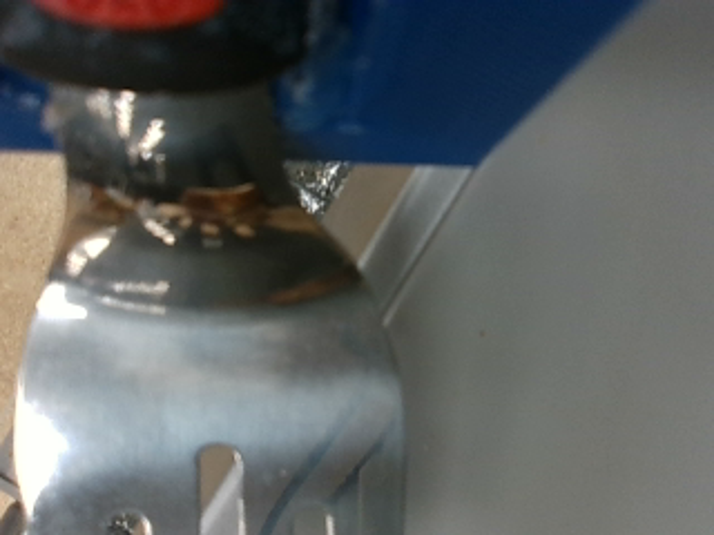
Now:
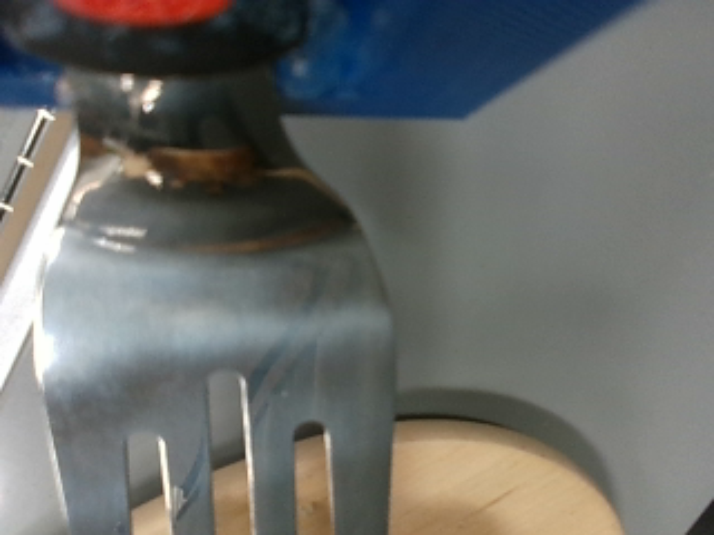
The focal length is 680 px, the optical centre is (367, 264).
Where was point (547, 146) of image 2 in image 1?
[699, 458]
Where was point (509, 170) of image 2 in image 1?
[663, 482]
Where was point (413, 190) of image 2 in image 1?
[569, 504]
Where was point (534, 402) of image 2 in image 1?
out of view
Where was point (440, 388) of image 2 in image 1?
out of view
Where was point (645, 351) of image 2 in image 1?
out of view
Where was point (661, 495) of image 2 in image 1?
out of view
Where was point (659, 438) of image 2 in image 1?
out of view
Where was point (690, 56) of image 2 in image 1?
out of view
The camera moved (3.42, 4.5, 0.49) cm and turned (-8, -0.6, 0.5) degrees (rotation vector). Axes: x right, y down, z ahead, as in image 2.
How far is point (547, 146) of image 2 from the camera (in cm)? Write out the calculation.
In image 1: (699, 458)
Lens distortion: small
Without the rotation = (699, 458) rotated by (8, 0.6, -0.5) degrees = (699, 357)
Parallax in y = 357 - 146 = 211 px
Pixels from centre = 357 - 264 = 93 px
Depth = (focal length · move down - pixels from centre · move ahead) / parallax = (680 · 4.5 - 93 · 0.49) / 211 = (3060 - 45.57) / 211 = 3014.43 / 211 = 14.3 cm
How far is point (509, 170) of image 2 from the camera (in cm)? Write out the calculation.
In image 1: (663, 482)
Lens distortion: small
Without the rotation = (663, 482) rotated by (8, 0.6, -0.5) degrees = (663, 379)
Parallax in y = 379 - 170 = 209 px
Pixels from centre = 379 - 264 = 115 px
Depth = (focal length · move down - pixels from centre · move ahead) / parallax = (680 · 4.5 - 115 · 0.49) / 209 = (3060 - 56.35) / 209 = 3003.65 / 209 = 14.4 cm
